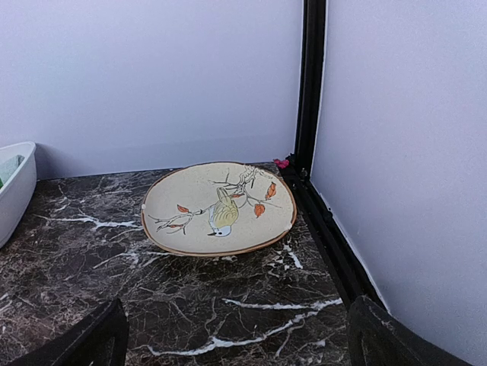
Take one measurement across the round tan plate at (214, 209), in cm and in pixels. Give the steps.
Actual size ≈ 19.2 cm
Edge pixels: (142, 209), (295, 209)
Size in the image = 295 − 142 = 153 px
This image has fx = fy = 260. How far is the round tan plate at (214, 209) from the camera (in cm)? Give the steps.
Distance from the camera = focal length × actual size ÷ size in the image = 260 × 19.2 ÷ 153 = 32.6 cm
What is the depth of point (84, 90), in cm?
39.0
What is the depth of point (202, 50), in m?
0.39
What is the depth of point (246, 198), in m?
0.36
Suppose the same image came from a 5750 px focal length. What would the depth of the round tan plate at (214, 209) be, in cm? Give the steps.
Distance from the camera = focal length × actual size ÷ size in the image = 5750 × 19.2 ÷ 153 = 721.6 cm
